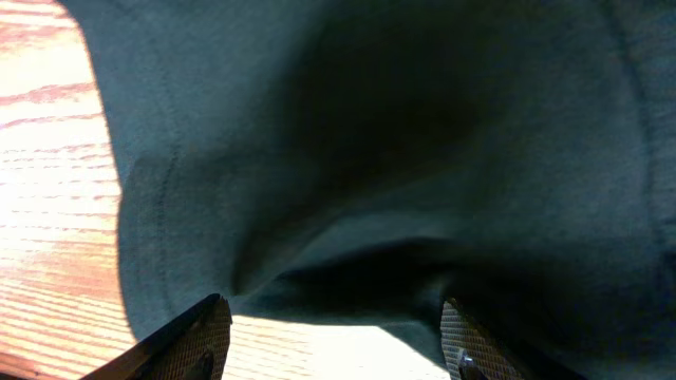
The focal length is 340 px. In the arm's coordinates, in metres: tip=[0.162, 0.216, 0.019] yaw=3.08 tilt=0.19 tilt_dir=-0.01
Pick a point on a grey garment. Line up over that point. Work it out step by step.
Grey garment: pixel (388, 154)
Where the gripper would land: (348, 260)
Offset right in the picture ≈ 0.011 m
Offset up in the picture ≈ 0.039 m
Picture right, in the arm's axes = (cos(yaw), sin(yaw)) = (cos(3.08), sin(3.08)) = (-0.998, 0.062)
Picture up, in the arm's axes = (-sin(yaw), cos(yaw)) = (-0.062, -0.998)
Move = offset right × picture right + offset up × picture up = 0.011 × (-0.998, 0.062) + 0.039 × (-0.062, -0.998) = (-0.013, -0.038) m
Target = tip + move = (0.162, 0.216) + (-0.013, -0.038) = (0.149, 0.178) m
Length of the move = √((-0.013)² + (-0.038)²) = 0.040 m
Lined up already (within 0.02 m)? 0.040 ≥ 0.02, so no
